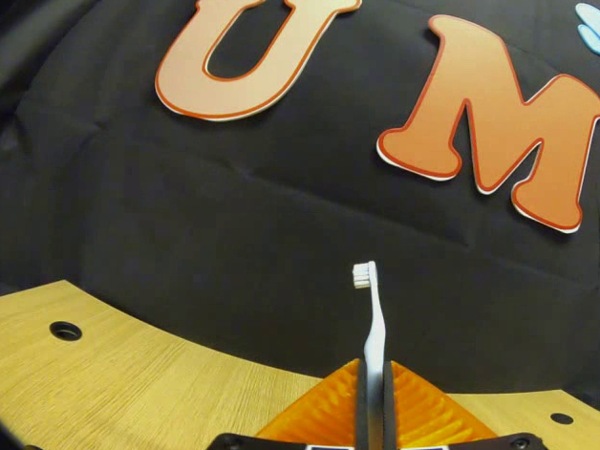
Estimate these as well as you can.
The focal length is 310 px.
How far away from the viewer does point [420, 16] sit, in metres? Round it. 0.38 metres
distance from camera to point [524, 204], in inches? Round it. 15 inches
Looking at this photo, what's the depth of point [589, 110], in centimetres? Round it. 33 centimetres
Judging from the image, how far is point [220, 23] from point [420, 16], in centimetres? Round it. 35 centimetres
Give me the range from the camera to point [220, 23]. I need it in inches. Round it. 17 inches
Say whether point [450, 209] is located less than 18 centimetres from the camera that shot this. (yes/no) No
